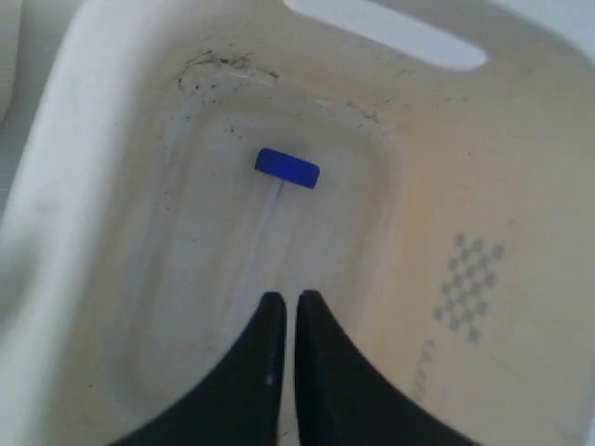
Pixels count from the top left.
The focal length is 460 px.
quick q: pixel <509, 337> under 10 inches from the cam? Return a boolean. True
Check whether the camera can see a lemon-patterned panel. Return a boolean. False
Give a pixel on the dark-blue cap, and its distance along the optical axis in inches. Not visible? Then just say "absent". <287, 168>, 10 inches
